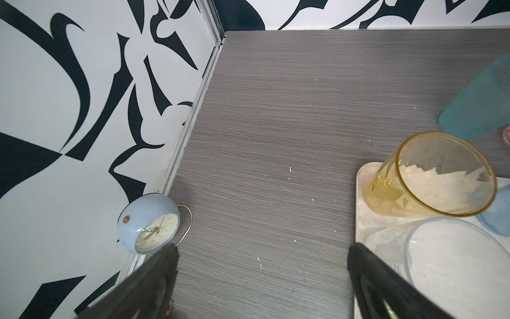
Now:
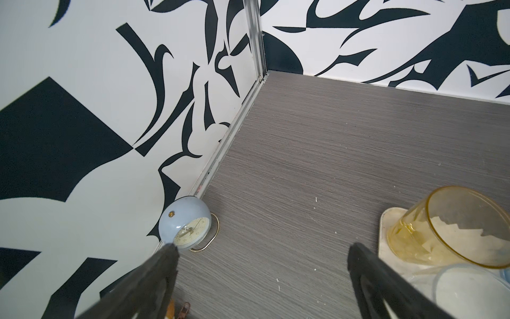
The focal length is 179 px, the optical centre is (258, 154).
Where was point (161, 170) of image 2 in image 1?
[113, 170]
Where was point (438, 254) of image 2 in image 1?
[411, 209]
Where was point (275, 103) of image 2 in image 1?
[237, 69]
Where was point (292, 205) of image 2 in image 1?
[266, 180]
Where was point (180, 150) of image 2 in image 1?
[133, 143]
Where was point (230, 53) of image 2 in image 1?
[170, 16]
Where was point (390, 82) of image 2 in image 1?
[361, 23]
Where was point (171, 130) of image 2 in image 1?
[112, 123]
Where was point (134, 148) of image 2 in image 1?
[63, 154]
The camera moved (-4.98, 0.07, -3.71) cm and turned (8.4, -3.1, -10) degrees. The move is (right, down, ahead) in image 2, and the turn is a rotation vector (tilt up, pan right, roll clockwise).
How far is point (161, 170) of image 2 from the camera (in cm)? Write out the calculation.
In image 1: (113, 170)
Lens distortion: small
Corrected for the turn = (113, 170) rotated by (-8.4, 3.1, 10) degrees = (124, 171)
Parallax in x = 124 - 161 = -37 px
Pixels from centre = 124 - 258 = -134 px
Depth = (focal length · move right - pixels from centre · move ahead) / parallax = (179 · (-4.98) - (-134) · (-3.71)) / (-37) = (-891.42 - 497.14) / (-37) = -1388.56 / (-37) = 37.5 cm
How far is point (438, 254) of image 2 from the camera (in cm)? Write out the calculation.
In image 1: (411, 209)
Lens distortion: small, but non-square pixels can throw off triangulation
Estimated depth ≈ 20.4 cm
